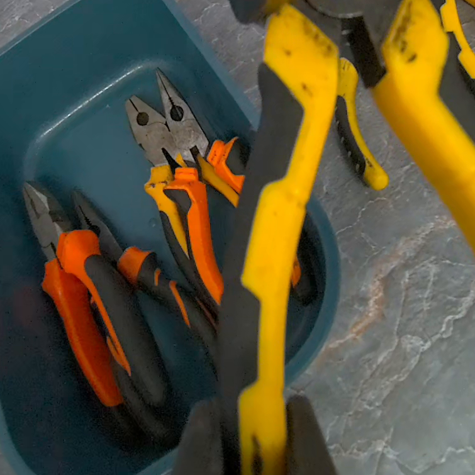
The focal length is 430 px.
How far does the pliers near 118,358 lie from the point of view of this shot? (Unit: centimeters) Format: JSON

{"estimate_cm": 22.0}

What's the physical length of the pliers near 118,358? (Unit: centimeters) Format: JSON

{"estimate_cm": 15.8}

